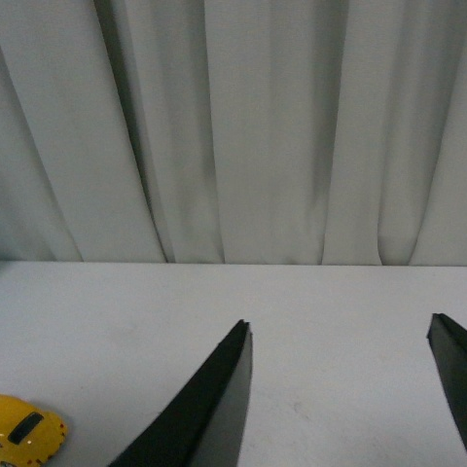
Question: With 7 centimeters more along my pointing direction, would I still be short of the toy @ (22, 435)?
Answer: Yes

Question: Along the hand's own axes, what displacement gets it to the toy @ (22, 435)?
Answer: Move 22.4 centimeters to the left, 22.2 centimeters down and 11.1 centimeters forward.

